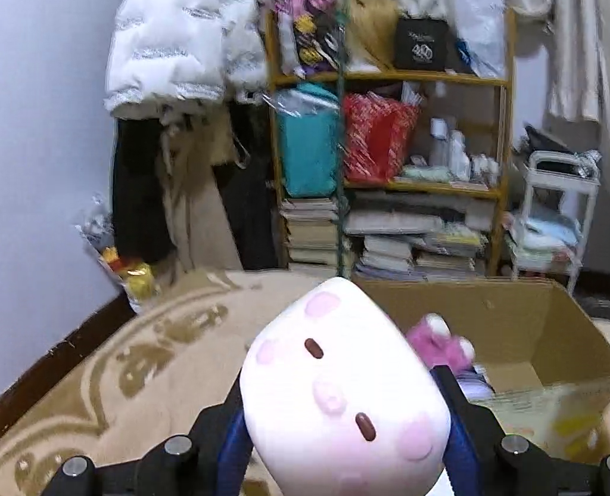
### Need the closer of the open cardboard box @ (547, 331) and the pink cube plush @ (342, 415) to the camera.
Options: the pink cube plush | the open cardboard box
the pink cube plush

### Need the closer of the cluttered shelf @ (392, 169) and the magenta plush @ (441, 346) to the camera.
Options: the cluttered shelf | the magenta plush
the magenta plush

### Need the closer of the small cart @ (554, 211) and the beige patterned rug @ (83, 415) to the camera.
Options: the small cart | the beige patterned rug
the beige patterned rug

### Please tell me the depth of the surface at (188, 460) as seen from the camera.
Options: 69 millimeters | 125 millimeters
69 millimeters

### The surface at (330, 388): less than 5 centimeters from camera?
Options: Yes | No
No

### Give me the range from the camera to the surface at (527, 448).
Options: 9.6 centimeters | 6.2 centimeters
6.2 centimeters

